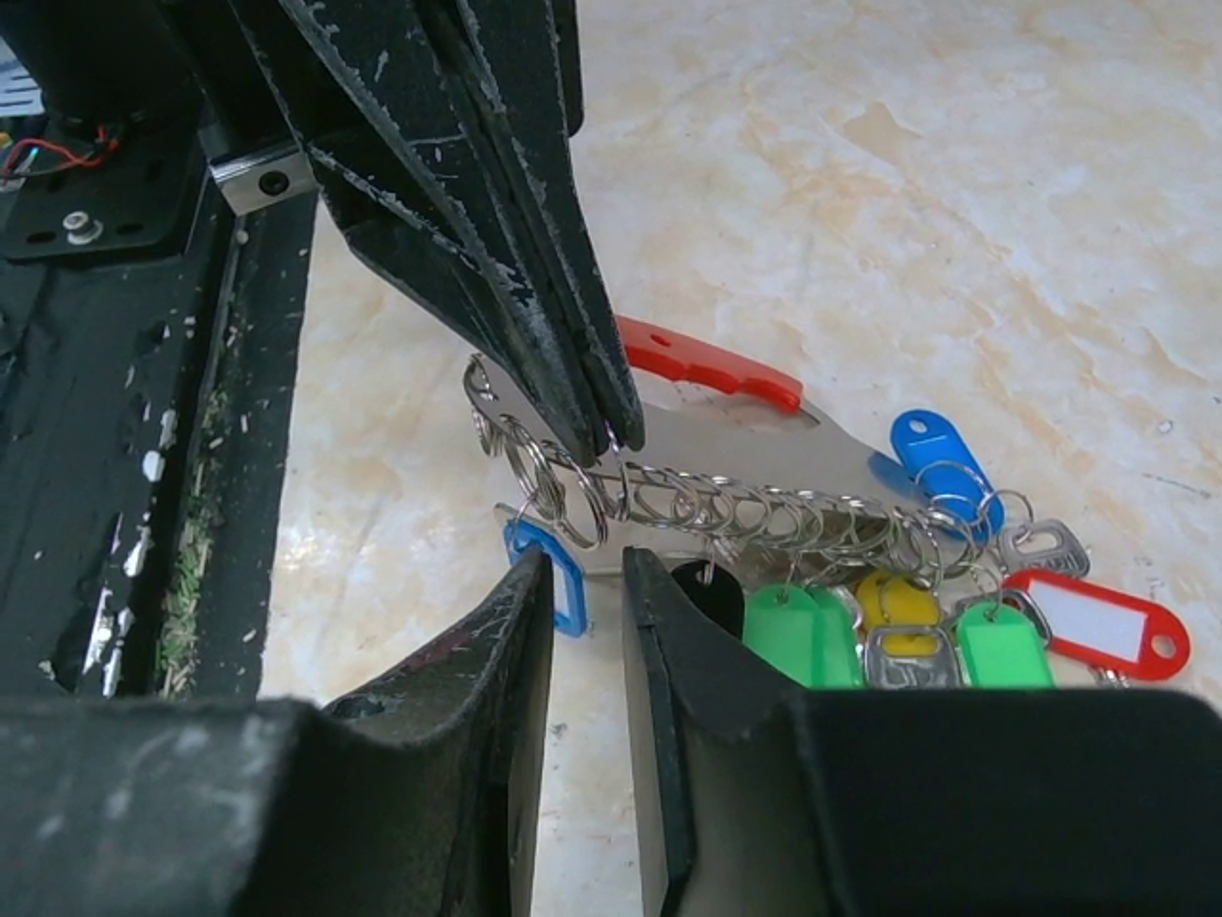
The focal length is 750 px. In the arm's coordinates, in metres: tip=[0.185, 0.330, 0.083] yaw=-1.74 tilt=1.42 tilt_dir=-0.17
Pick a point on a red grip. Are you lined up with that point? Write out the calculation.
Red grip: at (663, 352)
Going straight down, the gripper lands at: (600, 671)
Error right in the image ≈ 0.019 m
Error up in the image ≈ 0.081 m
Image right, in the arm's axes = (cos(yaw), sin(yaw)) = (cos(-1.74), sin(-1.74)) = (-0.168, -0.986)
Image up, in the arm's axes = (-sin(yaw), cos(yaw)) = (0.986, -0.168)
Move = error right × image right + error up × image up = 0.019 × (-0.168, -0.986) + 0.081 × (0.986, -0.168) = (0.077, -0.032) m
Goal = tip + move = (0.185, 0.330) + (0.077, -0.032) = (0.262, 0.298) m
Length of the move = √(0.077² + (-0.032)²) = 0.083 m
Lined up (within 0.02 m)? 0.083 ≥ 0.02, so no
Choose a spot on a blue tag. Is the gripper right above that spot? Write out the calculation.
Blue tag: at (927, 440)
Going straight down, the gripper lands at: (600, 671)
Error right in the image ≈ 0.103 m
Error up in the image ≈ 0.068 m
Image right, in the arm's axes = (cos(yaw), sin(yaw)) = (cos(-1.74), sin(-1.74)) = (-0.168, -0.986)
Image up, in the arm's axes = (-sin(yaw), cos(yaw)) = (0.986, -0.168)
Move = error right × image right + error up × image up = 0.103 × (-0.168, -0.986) + 0.068 × (0.986, -0.168) = (0.050, -0.113) m
Goal = tip + move = (0.185, 0.330) + (0.050, -0.113) = (0.235, 0.217) m
Length of the move = √(0.050² + (-0.113)²) = 0.124 m
Lined up (within 0.02 m)? 0.124 ≥ 0.02, so no
